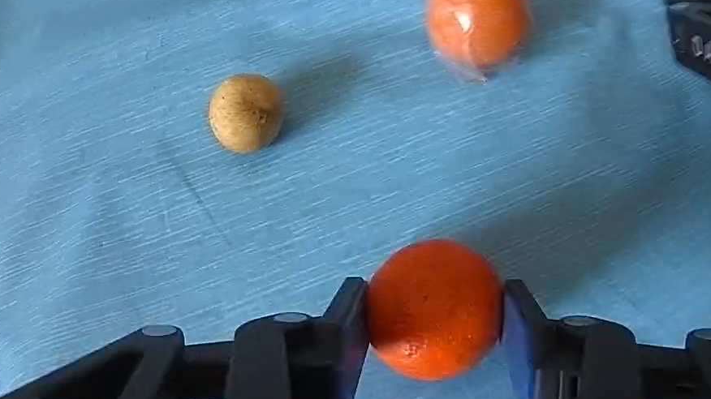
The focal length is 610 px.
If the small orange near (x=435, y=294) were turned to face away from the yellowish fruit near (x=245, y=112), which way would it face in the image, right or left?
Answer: Right
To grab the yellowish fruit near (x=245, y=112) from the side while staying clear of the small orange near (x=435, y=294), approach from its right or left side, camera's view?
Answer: Left
